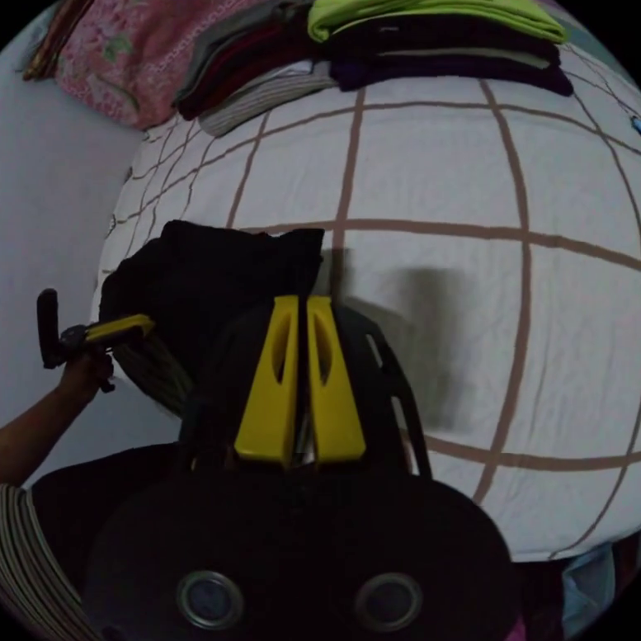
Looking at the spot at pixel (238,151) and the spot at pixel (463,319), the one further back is the spot at pixel (238,151).
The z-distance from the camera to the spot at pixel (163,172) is 51 centimeters.
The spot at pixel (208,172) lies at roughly 37 centimeters from the camera.
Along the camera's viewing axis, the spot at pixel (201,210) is 36 centimeters out.
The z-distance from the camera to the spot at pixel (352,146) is 23 centimeters.
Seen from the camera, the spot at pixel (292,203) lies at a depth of 26 centimeters.
